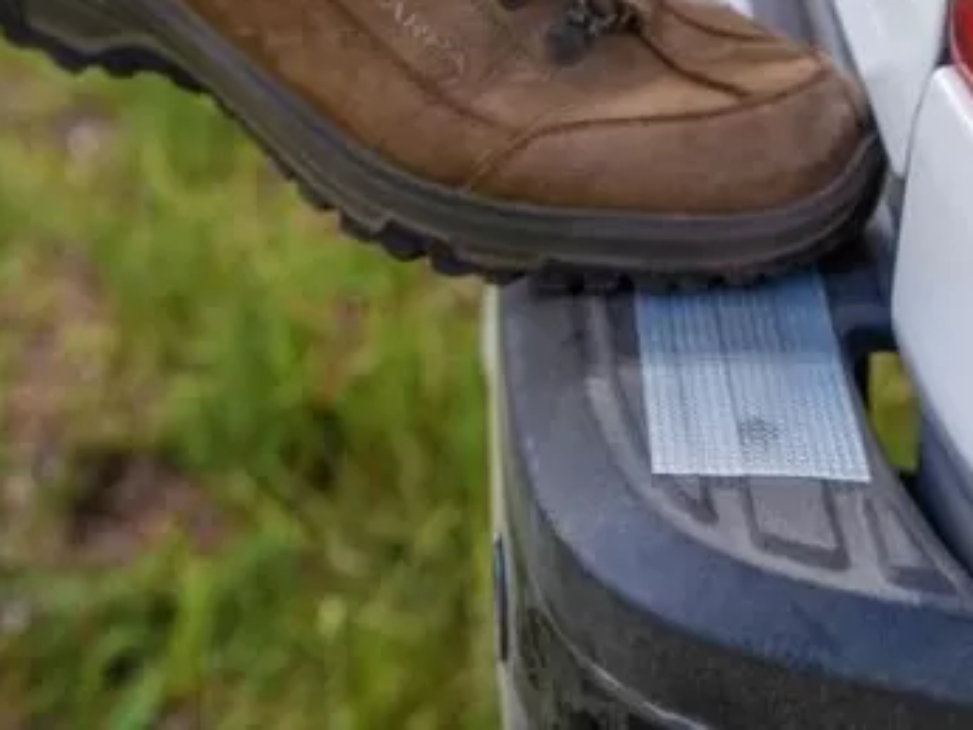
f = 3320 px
I need the length of the boot toe cap at pixel (695, 156). Report lengths in millimetres. No need to be exact.
=> 105 mm
Work out how far the boot toe cap at pixel (695, 156) is from the camera's viewpoint. Report lengths in millimetres. No need to be exact.
=> 882 mm
Estimate the distance between the camera and the lugged rubber outsole at pixel (125, 40). Report lengths in millimetres. No need to be exact.
=> 970 mm
